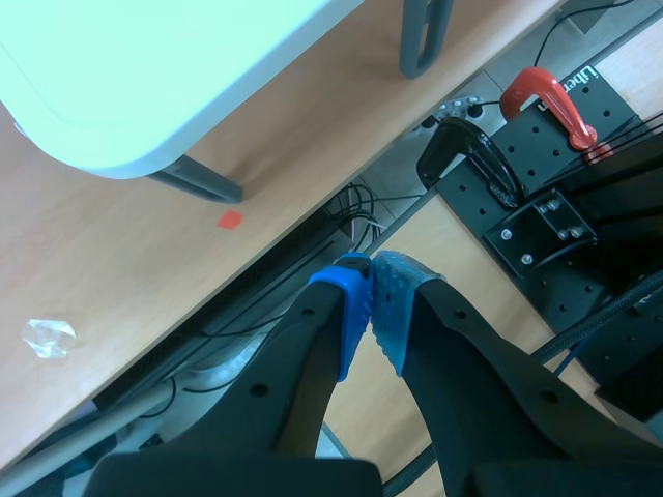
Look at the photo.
[request] Between the red clamp at pixel (549, 98) and pixel (342, 283), which is nearer the lens?
[reply] pixel (342, 283)
[request] Which one's nearer, pixel (370, 184) or pixel (549, 282)?
[reply] pixel (549, 282)
[request] camera to pixel (243, 192) distance pls
[reply] 445 mm
[request] How far does pixel (121, 176) lie from the point of view of this shot?
[reply] 241 mm
[request] Please report the distance between the lens and pixel (402, 419).
[reply] 417 mm
